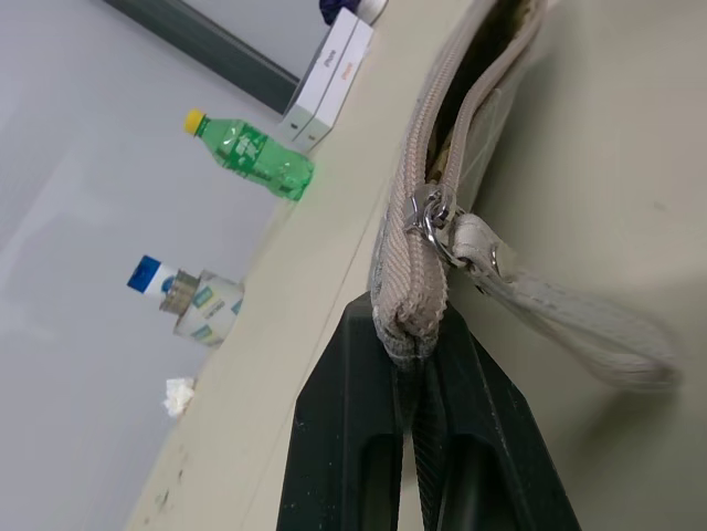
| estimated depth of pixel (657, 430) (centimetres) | 8 |
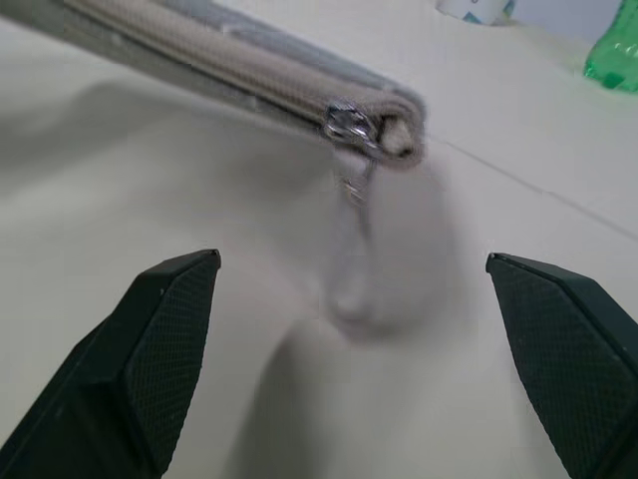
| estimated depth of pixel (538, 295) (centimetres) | 8 |
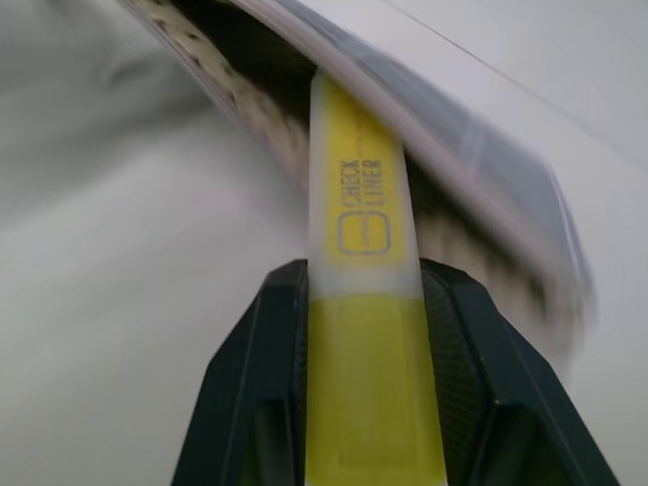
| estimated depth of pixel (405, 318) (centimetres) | 8 |
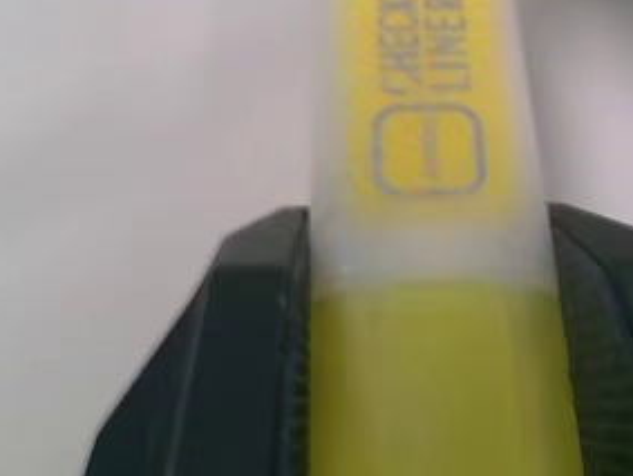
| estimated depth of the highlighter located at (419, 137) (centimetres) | 9 |
